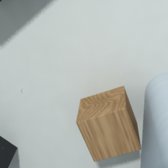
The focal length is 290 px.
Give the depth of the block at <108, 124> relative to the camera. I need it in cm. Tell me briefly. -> Around 17.4 cm.
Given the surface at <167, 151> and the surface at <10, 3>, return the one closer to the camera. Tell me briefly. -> The surface at <167, 151> is the nearer one.
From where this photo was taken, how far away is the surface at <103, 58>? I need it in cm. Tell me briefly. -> It's roughly 19.0 cm from the lens.
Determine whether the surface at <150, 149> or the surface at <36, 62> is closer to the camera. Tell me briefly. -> That would be the surface at <150, 149>.
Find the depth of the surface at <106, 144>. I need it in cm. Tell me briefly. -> Roughly 18.0 cm from the viewpoint.
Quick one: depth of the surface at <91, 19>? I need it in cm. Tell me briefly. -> 18.1 cm from the camera.
